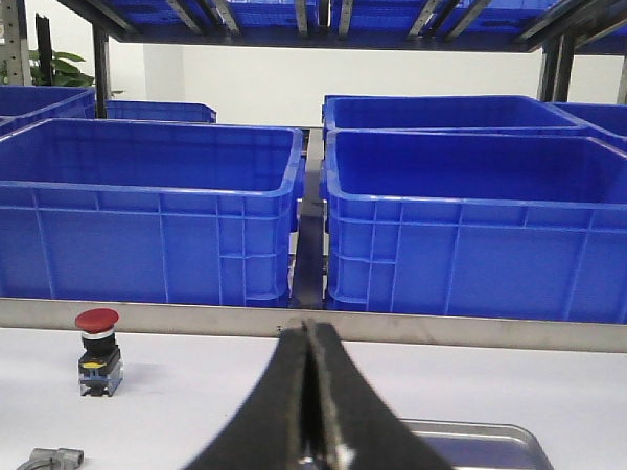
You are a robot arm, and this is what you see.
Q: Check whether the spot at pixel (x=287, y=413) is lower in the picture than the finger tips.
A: Yes.
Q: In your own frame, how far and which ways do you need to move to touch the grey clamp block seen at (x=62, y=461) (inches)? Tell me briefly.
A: You'd move 7.1 inches to the left, 9.1 inches down and 7.9 inches forward.
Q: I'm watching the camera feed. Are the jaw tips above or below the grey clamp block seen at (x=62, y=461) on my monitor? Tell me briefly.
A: In the camera image, the jaw tips are above the grey clamp block seen at (x=62, y=461).
